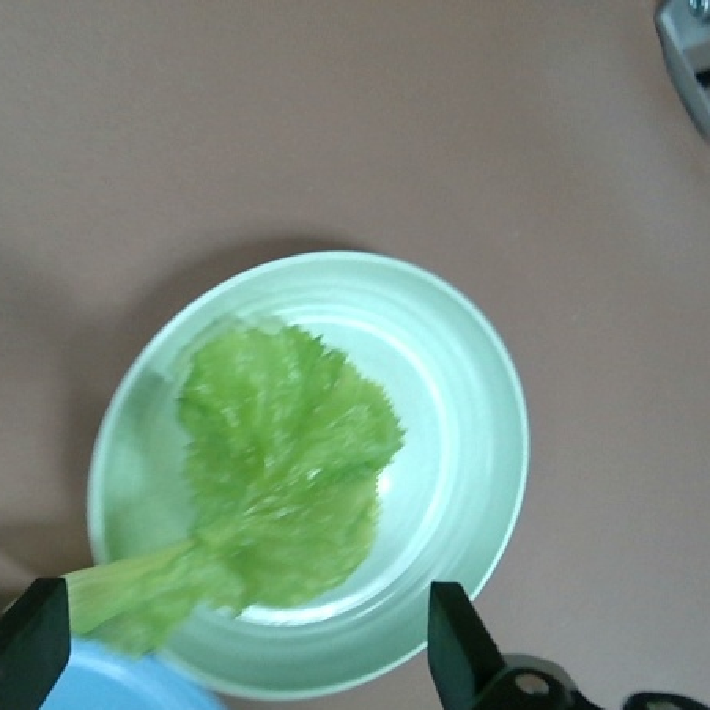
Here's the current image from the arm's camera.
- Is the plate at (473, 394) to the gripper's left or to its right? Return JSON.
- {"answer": "right"}
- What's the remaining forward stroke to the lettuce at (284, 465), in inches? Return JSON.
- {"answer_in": 3.2}
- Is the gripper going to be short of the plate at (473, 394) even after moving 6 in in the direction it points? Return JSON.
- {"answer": false}
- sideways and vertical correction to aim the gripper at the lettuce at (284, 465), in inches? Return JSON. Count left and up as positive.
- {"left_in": -0.4, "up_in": 0.9}
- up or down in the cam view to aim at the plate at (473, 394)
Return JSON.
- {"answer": "up"}
